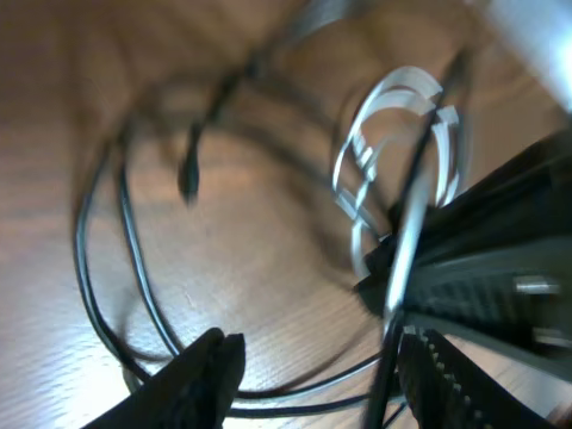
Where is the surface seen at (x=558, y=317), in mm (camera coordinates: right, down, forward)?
(74, 28, 98)

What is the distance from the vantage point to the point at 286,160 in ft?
0.765

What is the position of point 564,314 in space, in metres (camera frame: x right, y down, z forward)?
(0.075, 0.027, 0.096)

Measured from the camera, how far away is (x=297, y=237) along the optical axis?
241 mm

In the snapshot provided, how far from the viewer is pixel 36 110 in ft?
0.580

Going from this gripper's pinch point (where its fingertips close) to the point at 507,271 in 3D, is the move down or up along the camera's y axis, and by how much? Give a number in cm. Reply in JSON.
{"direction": "up", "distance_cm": 1.8}

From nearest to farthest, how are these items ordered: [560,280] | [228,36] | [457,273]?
1. [560,280]
2. [457,273]
3. [228,36]

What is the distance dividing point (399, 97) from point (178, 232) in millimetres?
177

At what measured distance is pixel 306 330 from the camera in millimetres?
248

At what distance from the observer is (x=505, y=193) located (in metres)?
0.103

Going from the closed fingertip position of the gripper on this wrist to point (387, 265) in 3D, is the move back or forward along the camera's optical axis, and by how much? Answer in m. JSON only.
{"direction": "forward", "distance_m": 0.034}

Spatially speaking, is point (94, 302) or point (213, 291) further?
point (213, 291)

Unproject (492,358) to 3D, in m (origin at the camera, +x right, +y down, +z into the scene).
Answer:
(0.194, 0.135, 0.344)

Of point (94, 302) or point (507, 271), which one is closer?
point (507, 271)

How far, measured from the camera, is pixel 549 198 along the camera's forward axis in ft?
0.294

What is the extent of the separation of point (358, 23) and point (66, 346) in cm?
24.6

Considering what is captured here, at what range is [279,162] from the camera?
0.759 feet

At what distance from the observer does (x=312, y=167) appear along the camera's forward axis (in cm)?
24.2

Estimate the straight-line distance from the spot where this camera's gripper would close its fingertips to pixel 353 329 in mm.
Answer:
181

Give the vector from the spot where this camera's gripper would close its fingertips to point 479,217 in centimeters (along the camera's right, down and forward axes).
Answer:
(4.7, -3.3, 1.2)

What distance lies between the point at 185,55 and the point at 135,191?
0.241 ft

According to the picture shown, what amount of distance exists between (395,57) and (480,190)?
0.602 ft

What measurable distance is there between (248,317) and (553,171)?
17.8 centimetres

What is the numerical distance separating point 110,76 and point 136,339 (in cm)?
12.8

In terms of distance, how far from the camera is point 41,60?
0.176 meters

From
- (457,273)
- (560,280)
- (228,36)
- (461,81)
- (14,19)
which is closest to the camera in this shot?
(560,280)

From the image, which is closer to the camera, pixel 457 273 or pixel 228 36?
pixel 457 273
